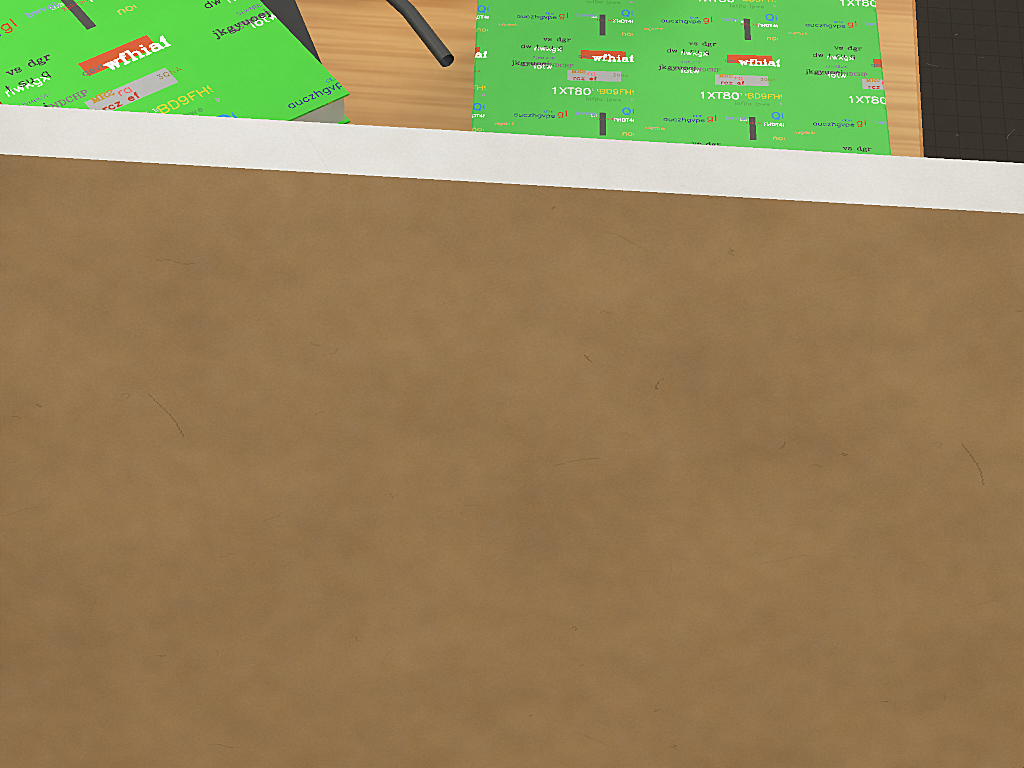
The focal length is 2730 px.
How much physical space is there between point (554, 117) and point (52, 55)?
0.217 m

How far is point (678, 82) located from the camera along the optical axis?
3.945ft

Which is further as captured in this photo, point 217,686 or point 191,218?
point 217,686

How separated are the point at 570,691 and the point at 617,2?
16.35 inches

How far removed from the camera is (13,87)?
115.5 centimetres

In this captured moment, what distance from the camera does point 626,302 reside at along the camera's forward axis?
2.573ft

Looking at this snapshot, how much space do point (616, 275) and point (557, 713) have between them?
0.716ft

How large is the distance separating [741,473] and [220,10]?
1.464ft

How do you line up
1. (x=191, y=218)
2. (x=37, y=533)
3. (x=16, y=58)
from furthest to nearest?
(x=16, y=58) → (x=37, y=533) → (x=191, y=218)

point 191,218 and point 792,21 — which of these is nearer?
point 191,218

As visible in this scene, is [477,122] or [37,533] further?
[477,122]

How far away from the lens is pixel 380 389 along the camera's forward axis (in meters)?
0.819

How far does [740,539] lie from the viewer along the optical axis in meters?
0.862

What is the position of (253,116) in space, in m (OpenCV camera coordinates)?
(-0.108, -0.112, 1.146)

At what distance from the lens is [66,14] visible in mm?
1186

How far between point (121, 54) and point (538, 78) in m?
0.182

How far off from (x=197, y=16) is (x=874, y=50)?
0.300 m

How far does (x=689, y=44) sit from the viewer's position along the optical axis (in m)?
1.219

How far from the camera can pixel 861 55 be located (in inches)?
47.90

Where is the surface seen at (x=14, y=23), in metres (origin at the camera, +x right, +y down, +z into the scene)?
(-0.215, -0.156, 1.182)

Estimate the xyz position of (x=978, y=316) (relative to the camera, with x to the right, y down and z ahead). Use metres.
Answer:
(0.133, -0.019, 0.780)

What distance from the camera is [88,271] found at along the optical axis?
788 mm

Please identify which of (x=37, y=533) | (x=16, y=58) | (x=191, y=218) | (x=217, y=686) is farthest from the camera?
(x=16, y=58)
